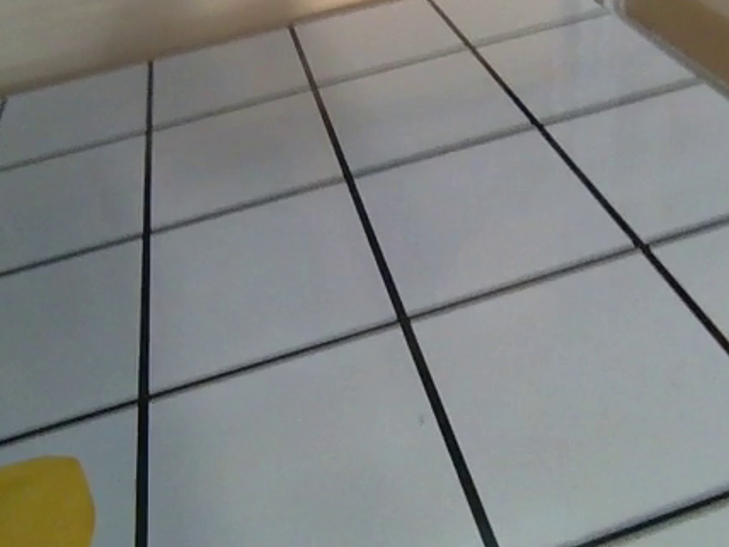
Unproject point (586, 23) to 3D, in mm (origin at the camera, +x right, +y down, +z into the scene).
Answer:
(141, -158, 410)

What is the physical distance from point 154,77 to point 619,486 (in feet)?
1.264

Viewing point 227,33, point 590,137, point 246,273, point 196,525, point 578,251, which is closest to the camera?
point 196,525

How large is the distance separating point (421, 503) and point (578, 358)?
0.243 feet

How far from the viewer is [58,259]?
0.324m

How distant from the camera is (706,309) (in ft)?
0.776

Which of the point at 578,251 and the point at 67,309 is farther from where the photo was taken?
the point at 67,309

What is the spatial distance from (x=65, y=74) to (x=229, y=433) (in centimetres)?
36.1

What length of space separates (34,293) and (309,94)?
0.611ft

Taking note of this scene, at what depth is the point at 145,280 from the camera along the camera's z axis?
0.993 feet

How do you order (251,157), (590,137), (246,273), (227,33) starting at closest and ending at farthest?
(246,273) → (590,137) → (251,157) → (227,33)

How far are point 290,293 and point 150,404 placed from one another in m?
0.068

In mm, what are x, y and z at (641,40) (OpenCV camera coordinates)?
(164, -138, 383)

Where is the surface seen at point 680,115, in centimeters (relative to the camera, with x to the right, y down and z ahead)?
(15.8, -7.9, 32.4)

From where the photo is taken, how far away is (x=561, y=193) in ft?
0.973

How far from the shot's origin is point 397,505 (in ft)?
0.677

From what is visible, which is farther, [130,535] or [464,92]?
[464,92]

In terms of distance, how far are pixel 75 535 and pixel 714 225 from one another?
0.255 m

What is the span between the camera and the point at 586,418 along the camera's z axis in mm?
215

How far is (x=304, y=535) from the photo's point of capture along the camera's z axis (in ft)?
0.672

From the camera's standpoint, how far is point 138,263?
0.311 meters

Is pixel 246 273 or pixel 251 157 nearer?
pixel 246 273

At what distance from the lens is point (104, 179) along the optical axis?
36.8 centimetres
